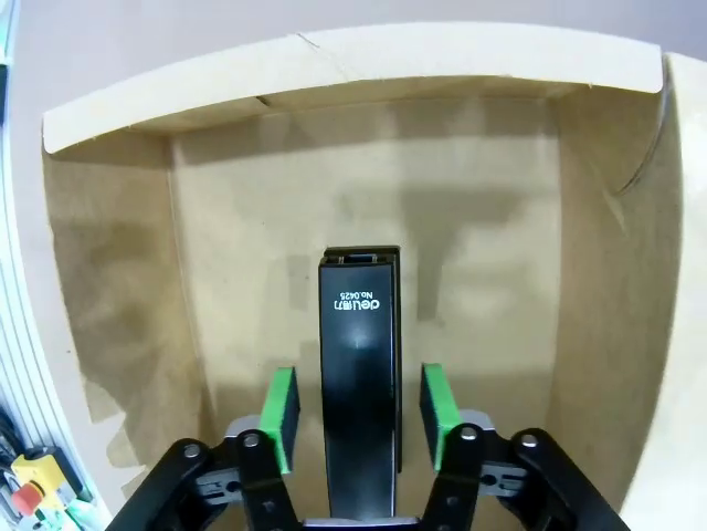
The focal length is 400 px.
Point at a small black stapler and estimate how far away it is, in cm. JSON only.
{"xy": [359, 365], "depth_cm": 12.8}
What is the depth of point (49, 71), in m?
0.169
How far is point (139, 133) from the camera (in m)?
0.144
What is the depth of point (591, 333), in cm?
14.0
